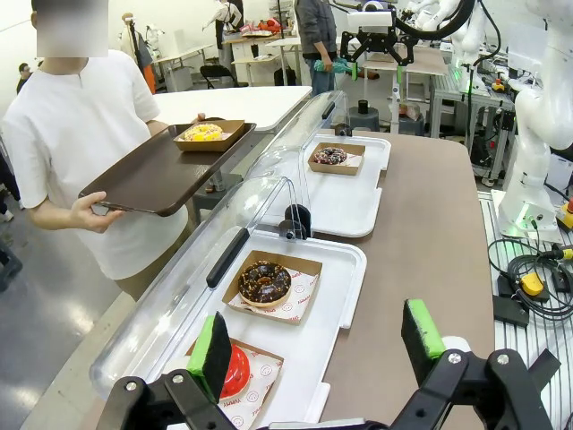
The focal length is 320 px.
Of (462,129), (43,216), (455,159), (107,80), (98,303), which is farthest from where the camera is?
(462,129)

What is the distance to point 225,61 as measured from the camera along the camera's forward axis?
3.29 m

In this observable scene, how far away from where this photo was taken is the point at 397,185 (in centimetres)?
79.7

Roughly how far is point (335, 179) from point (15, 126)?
752 millimetres

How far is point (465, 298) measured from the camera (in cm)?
51.2

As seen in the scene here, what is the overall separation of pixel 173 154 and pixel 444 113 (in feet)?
9.25

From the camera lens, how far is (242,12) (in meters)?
3.15

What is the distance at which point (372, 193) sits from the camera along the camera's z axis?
0.77 m

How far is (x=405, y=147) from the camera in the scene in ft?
3.13

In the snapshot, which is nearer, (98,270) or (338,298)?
(338,298)

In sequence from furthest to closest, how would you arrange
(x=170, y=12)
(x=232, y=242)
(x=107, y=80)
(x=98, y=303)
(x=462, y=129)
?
(x=170, y=12) > (x=462, y=129) > (x=98, y=303) > (x=107, y=80) > (x=232, y=242)

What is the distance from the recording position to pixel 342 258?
607 millimetres

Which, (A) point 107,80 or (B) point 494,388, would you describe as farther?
(A) point 107,80

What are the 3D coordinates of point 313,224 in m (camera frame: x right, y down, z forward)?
(0.058, 0.009, 0.670)

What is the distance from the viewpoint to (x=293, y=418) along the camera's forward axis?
0.39 meters

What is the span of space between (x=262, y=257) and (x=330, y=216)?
0.20 meters

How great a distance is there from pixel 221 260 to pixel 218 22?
11.570 ft

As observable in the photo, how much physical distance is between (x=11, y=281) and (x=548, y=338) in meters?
3.06

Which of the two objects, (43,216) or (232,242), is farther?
(43,216)

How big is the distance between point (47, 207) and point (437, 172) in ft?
3.14

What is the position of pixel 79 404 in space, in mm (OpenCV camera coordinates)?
(-997, 890, 1158)

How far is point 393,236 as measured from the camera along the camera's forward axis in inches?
25.89

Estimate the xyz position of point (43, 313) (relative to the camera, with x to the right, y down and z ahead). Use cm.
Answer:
(-156.1, 60.6, 161.6)
